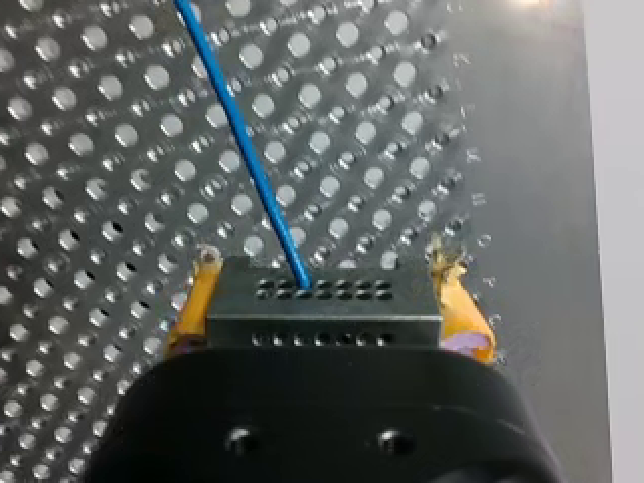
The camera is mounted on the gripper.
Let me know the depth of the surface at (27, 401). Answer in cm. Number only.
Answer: 30.6
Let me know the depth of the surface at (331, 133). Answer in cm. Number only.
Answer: 26.3
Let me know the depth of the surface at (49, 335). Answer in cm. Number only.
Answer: 29.5
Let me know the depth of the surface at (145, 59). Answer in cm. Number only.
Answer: 25.3
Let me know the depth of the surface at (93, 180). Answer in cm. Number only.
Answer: 26.9
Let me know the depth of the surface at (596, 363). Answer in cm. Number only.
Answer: 32.5
